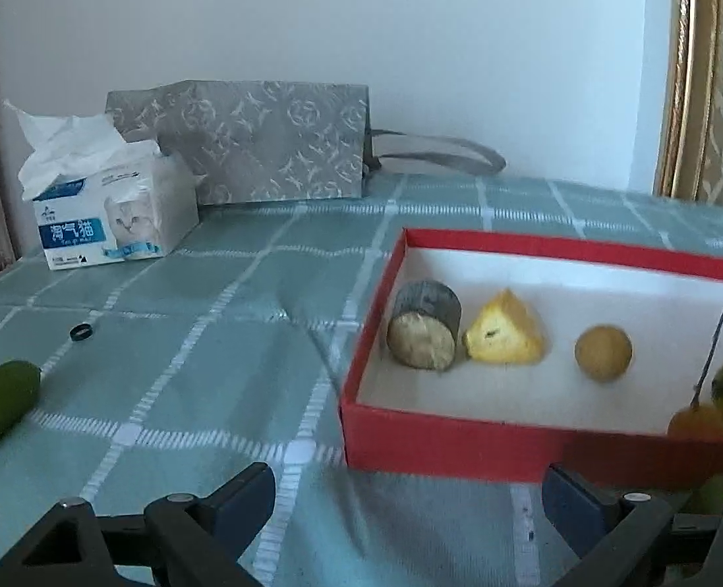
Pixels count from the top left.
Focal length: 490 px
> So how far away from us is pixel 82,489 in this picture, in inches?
7.0
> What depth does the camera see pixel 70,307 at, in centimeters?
32.6
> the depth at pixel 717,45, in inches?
20.6
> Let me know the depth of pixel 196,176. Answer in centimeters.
47.1
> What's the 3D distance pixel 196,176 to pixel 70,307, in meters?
0.199
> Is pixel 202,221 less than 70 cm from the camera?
yes
